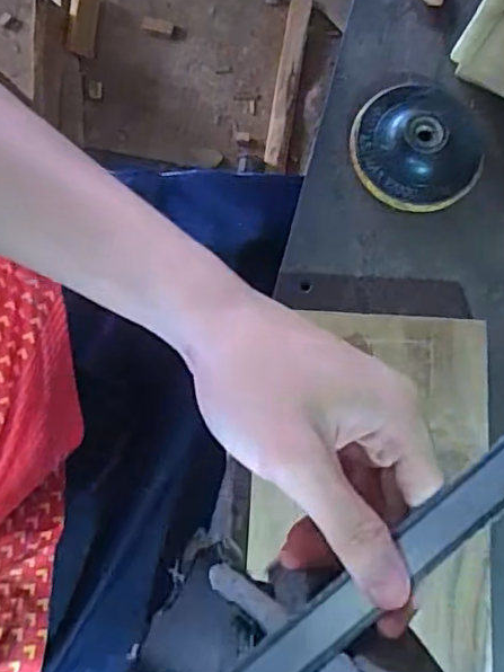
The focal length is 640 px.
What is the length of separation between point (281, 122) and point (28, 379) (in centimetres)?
88.4

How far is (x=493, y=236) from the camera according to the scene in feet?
1.387

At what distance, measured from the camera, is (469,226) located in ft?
1.387

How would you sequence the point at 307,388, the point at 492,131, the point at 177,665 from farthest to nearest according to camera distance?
1. the point at 492,131
2. the point at 177,665
3. the point at 307,388

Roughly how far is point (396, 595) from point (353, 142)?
292 millimetres

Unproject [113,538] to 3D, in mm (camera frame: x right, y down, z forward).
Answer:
(-89, 128, 444)

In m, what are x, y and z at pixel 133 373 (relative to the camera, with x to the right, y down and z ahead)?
(-0.076, 0.022, 0.426)

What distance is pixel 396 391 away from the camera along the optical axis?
24.8 cm

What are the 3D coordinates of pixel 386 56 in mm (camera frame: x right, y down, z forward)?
(98, -203, 434)

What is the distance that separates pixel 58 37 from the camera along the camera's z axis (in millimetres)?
1188

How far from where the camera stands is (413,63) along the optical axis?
0.430 meters

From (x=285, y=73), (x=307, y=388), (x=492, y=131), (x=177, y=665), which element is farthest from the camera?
(x=285, y=73)

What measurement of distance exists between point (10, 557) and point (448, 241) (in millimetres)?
339

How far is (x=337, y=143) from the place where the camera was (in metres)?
0.431

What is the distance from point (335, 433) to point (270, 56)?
112.1 cm

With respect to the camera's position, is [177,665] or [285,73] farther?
[285,73]

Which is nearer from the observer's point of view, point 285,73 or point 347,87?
point 347,87

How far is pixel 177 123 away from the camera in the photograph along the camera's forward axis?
1215 millimetres

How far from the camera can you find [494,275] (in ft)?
1.381

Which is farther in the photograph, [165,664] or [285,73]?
[285,73]

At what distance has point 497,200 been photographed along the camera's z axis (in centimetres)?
42.3

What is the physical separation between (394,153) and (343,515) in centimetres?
26.4

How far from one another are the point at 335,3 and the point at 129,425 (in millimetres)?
1003
